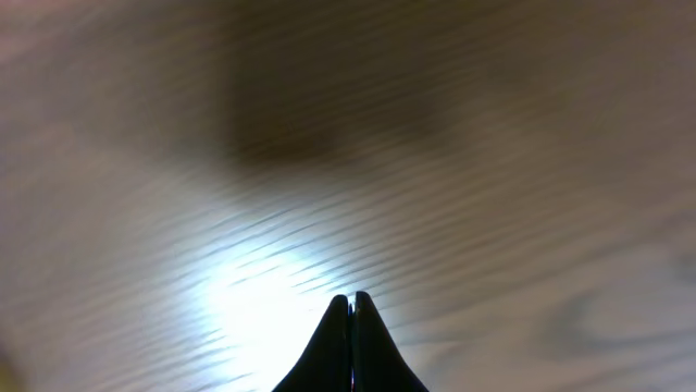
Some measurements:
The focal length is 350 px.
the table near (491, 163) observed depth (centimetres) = 16.0
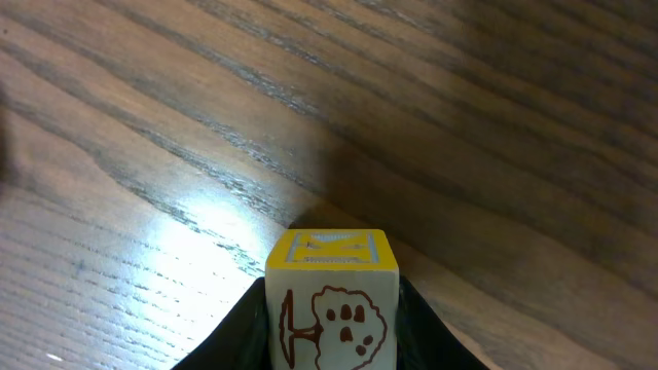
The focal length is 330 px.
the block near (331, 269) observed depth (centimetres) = 7.5
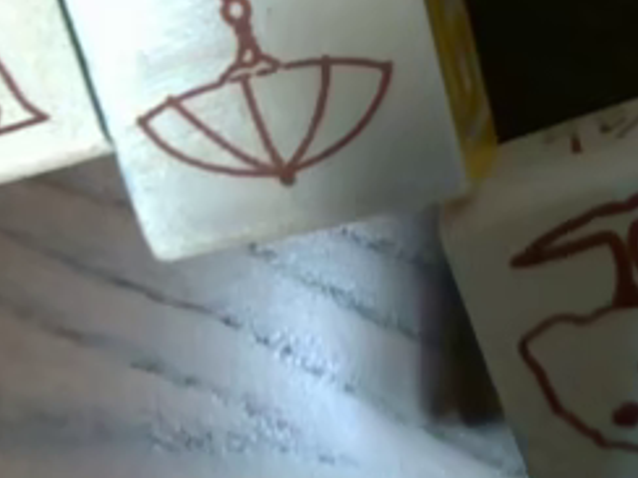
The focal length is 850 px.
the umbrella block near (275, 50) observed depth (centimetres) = 7.1
